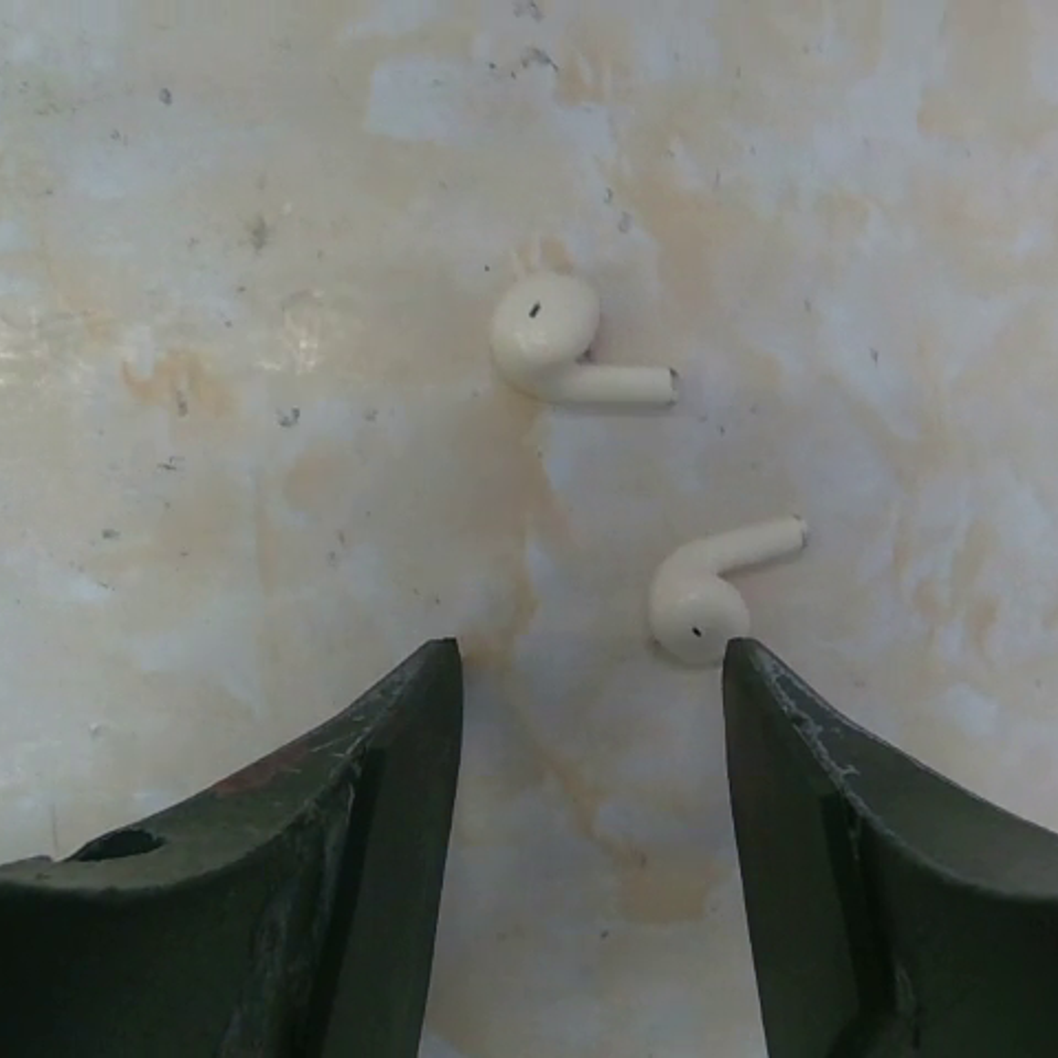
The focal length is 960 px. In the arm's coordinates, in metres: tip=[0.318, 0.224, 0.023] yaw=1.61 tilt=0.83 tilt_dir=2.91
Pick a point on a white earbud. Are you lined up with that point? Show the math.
White earbud: pixel (549, 307)
Going straight down, the gripper lands at: (576, 655)
Offset right in the picture ~ -0.008 m
Offset up in the picture ~ 0.054 m
Picture right, in the arm's axes = (cos(yaw), sin(yaw)) = (cos(1.61), sin(1.61)) = (-0.039, 0.999)
Picture up, in the arm's axes = (-sin(yaw), cos(yaw)) = (-0.999, -0.039)
Move = offset right * picture right + offset up * picture up = -0.008 * (-0.039, 0.999) + 0.054 * (-0.999, -0.039) = (-0.054, -0.010) m
Goal = tip + move = (0.318, 0.224) + (-0.054, -0.010) = (0.264, 0.214) m
Length of the move = sqrt((-0.054)**2 + (-0.010)**2) = 0.055 m
Lined up (within 0.02 m)? 0.055 >= 0.02, so no
